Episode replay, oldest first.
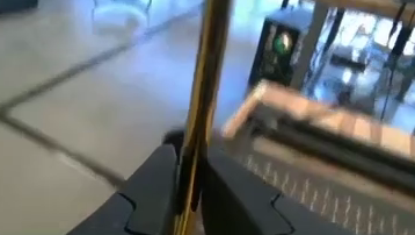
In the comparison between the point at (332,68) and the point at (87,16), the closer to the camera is the point at (332,68).
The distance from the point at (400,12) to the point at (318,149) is 1.23 m.
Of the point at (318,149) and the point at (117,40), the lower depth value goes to the point at (318,149).
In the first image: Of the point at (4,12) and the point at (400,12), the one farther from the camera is the point at (4,12).
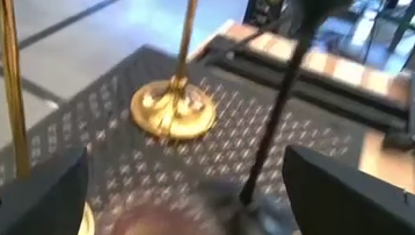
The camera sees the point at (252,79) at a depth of 0.63 m.
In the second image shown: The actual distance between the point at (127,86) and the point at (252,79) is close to 0.34 m.
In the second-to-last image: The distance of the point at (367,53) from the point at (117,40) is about 1.88 m.
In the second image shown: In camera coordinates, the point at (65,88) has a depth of 1.87 m.
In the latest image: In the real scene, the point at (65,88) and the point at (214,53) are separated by 1.44 m, point to point.
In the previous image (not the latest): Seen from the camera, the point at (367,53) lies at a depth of 2.80 m.
